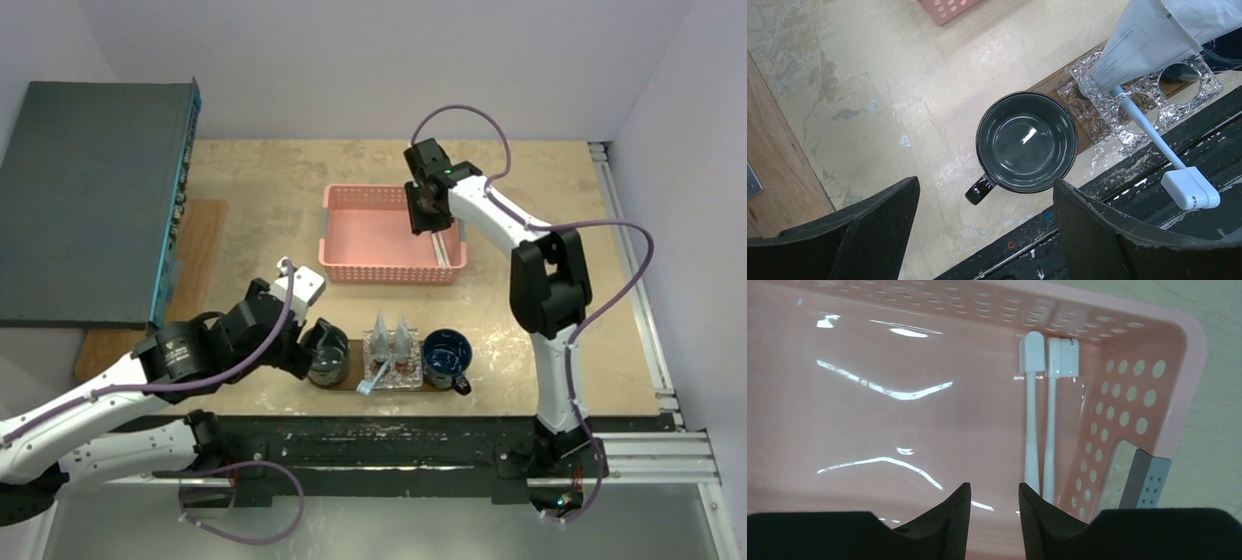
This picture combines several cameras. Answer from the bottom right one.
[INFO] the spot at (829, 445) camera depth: 7.9 inches
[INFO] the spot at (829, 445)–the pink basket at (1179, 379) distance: 9.4 inches
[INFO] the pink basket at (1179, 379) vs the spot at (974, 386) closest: the pink basket at (1179, 379)
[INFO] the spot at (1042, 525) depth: 3.0 inches
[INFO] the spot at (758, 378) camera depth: 7.4 inches
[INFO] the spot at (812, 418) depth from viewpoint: 7.7 inches
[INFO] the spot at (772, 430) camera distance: 7.7 inches
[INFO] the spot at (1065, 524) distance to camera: 3.0 inches
